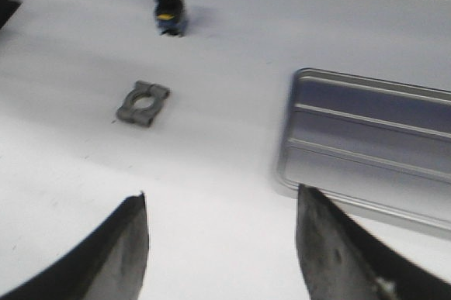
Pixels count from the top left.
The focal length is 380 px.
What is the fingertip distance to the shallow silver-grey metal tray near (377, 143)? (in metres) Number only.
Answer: 0.297
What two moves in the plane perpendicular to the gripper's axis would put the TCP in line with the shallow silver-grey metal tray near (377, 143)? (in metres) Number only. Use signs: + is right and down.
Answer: (0.152, 0.084)
